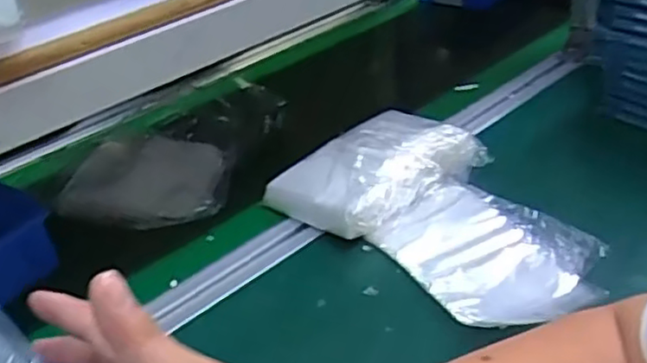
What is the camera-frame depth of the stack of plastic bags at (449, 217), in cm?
57.5
